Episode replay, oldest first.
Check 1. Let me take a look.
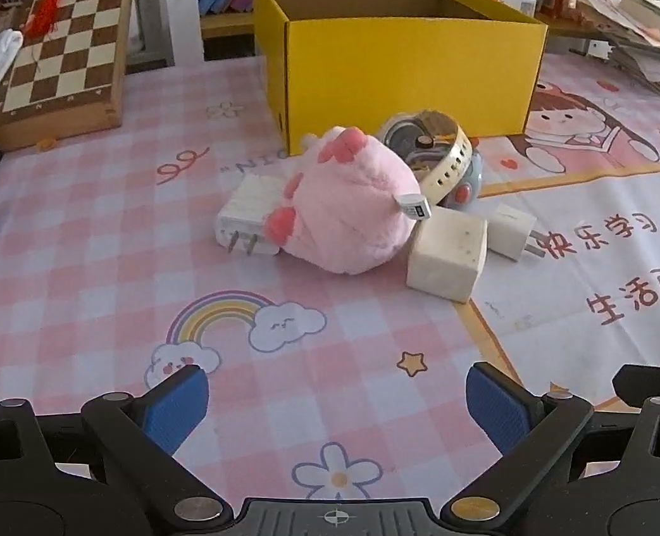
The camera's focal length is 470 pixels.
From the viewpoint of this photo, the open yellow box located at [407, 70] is 357 millimeters away.
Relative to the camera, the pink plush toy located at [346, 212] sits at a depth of 254 millimeters.
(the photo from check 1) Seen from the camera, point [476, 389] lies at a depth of 129 millimeters.
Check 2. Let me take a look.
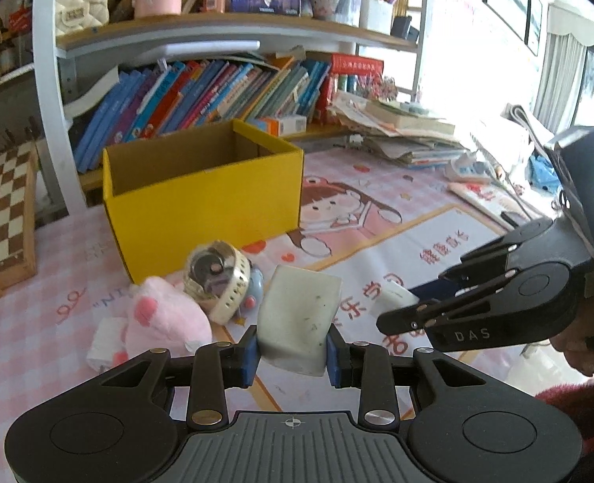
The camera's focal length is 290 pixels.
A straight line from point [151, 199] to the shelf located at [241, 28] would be 529 millimeters long.
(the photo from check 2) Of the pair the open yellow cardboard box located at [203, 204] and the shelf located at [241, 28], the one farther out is the shelf.
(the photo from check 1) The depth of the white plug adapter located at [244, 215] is 293 millimeters.
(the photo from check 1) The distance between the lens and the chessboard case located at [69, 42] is 413 millimeters.
